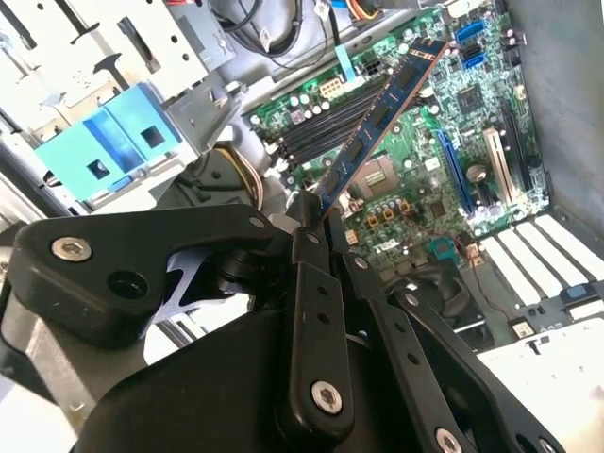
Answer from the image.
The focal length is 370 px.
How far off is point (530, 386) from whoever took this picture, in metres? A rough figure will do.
Looks like 0.59 metres.

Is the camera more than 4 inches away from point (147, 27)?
yes

